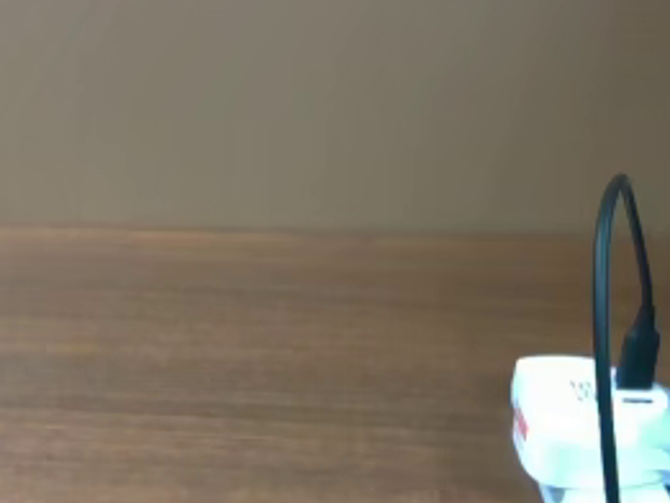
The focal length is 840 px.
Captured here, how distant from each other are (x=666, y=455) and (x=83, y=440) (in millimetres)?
266

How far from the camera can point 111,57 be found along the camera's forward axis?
587 millimetres

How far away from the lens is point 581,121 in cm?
62.7

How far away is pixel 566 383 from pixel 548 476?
1.57 inches

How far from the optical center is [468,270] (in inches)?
23.52

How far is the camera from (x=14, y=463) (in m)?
0.39

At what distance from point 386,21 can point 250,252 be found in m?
0.19

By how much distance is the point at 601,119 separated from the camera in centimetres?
62.6

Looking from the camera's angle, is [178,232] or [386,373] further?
[178,232]

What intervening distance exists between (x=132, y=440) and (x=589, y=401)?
21.5 centimetres

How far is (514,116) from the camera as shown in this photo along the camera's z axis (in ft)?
2.04

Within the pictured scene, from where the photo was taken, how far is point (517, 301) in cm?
56.0

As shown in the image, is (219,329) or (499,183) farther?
(499,183)

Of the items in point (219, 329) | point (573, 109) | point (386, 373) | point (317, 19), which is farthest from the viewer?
point (573, 109)

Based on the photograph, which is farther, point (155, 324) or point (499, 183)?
point (499, 183)

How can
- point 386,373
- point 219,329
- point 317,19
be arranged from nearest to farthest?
point 386,373, point 219,329, point 317,19

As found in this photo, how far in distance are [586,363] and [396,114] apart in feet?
0.88

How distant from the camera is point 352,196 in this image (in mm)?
643

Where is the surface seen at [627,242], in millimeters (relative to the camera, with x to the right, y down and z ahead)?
(225, -7, 658)

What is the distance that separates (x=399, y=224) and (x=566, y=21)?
19.0 cm

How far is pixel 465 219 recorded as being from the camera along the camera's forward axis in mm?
657

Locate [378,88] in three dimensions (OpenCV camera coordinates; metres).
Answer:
(0.031, -0.118, 0.608)

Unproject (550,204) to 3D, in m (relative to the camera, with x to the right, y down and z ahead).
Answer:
(0.165, -0.037, 0.654)
